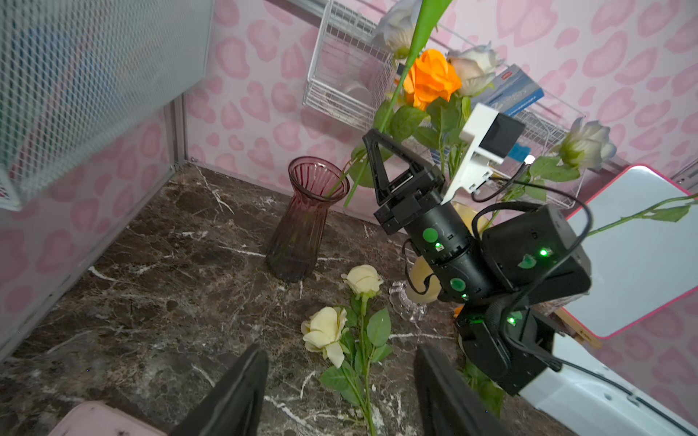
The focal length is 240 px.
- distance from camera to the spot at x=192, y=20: 33.8 centimetres
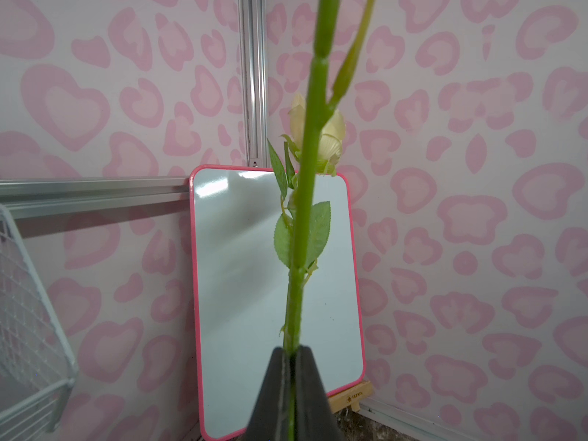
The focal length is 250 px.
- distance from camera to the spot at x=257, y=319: 34.8 centimetres
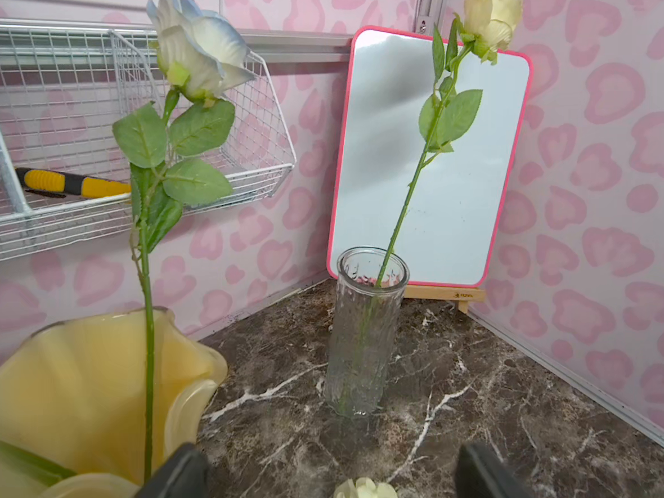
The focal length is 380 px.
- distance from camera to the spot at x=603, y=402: 53.4 centimetres
